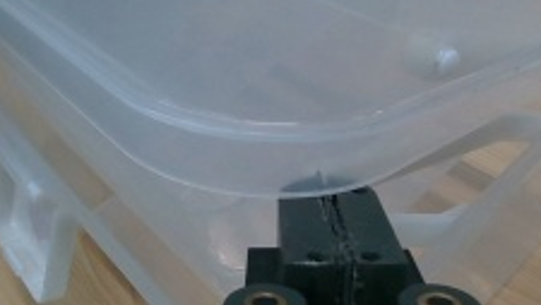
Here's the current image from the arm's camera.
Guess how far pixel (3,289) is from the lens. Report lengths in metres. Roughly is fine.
0.30 metres.
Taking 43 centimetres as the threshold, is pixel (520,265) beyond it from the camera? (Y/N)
N.
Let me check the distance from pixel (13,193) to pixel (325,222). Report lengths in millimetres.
217 millimetres.
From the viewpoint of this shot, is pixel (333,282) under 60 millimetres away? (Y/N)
N.
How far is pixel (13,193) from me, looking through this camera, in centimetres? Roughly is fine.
26 centimetres.
